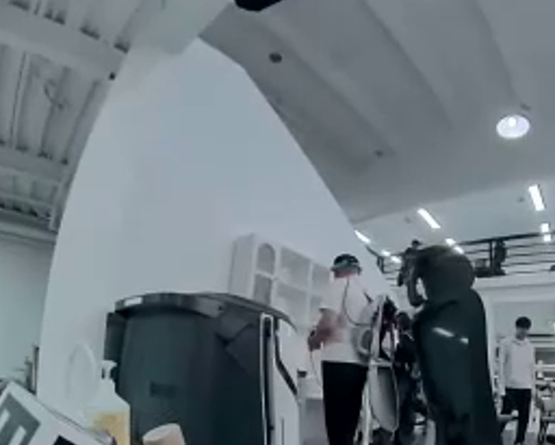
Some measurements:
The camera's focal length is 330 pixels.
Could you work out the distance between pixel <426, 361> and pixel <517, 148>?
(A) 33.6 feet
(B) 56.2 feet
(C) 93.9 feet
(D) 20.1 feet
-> D
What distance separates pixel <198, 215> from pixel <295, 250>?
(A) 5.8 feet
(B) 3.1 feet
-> B
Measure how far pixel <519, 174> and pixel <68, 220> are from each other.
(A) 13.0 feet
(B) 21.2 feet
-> B
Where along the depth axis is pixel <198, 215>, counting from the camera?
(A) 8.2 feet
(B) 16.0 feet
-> A
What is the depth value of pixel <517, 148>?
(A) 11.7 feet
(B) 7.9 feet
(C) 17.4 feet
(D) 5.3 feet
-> C
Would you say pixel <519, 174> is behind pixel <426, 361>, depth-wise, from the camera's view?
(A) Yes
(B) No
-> A
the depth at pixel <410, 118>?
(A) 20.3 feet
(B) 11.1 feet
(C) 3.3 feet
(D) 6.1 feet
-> A
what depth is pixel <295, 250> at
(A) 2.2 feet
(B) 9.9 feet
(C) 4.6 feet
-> B
